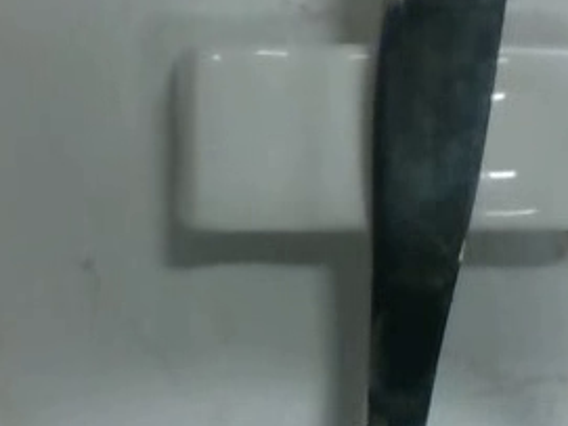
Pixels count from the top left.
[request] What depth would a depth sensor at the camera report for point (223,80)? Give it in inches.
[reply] 8.1
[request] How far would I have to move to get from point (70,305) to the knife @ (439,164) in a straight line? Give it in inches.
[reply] 2.6
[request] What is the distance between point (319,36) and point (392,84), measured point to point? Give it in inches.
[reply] 0.9
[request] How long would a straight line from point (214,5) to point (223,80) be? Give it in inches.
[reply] 0.7
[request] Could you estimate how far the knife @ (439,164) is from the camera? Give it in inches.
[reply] 8.1
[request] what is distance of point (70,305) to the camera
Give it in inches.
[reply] 8.6
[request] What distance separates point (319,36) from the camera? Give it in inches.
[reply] 8.7
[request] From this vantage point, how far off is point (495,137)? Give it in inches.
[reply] 8.2
